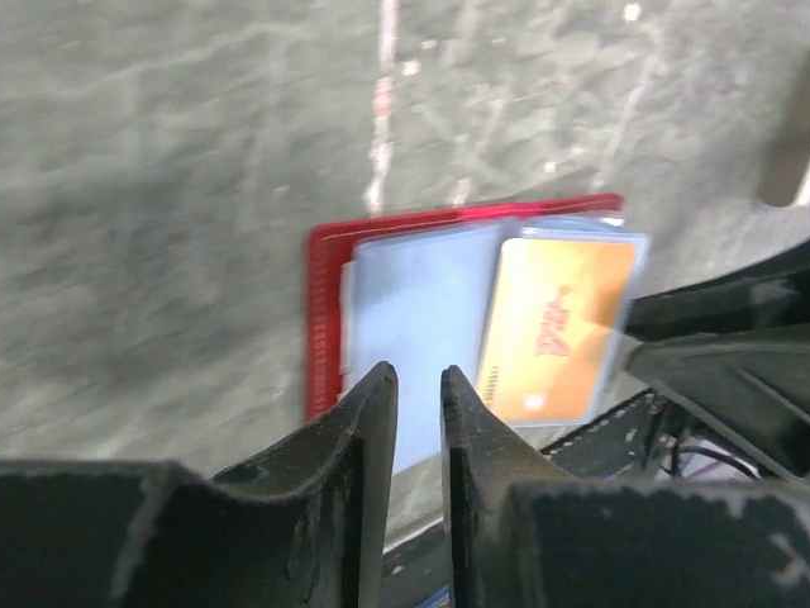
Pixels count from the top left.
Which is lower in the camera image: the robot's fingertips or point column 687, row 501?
point column 687, row 501

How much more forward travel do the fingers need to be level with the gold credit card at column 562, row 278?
64 mm

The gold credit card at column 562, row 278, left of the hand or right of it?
right

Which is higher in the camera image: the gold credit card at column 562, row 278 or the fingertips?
the gold credit card at column 562, row 278

